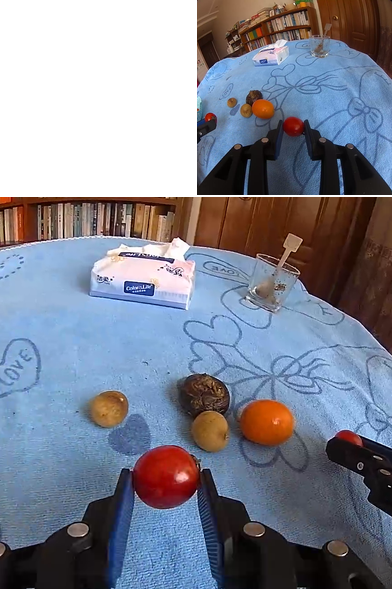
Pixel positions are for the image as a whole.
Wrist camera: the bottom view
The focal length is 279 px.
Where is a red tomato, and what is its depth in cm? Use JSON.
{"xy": [166, 476], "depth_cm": 11.2}
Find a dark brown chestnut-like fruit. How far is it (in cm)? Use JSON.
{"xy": [204, 394], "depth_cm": 20.7}
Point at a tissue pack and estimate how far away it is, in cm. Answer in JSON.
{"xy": [143, 277], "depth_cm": 30.8}
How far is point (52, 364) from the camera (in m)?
0.235
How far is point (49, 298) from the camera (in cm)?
31.6
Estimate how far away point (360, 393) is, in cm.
27.0
